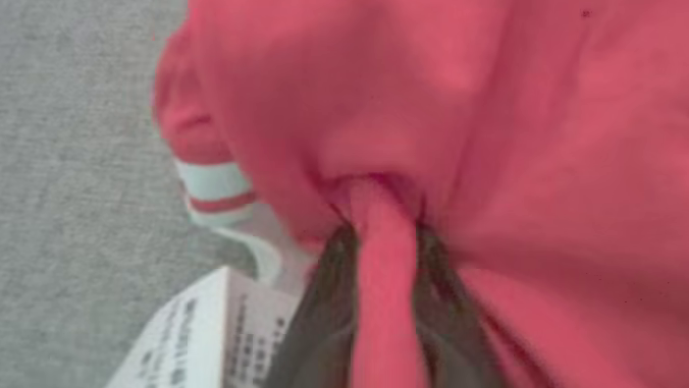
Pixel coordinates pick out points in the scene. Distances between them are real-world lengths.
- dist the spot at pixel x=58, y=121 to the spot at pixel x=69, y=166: 0.015 m.
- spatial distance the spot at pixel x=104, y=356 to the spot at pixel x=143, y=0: 0.100 m.
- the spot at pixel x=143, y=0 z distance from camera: 0.149 m.
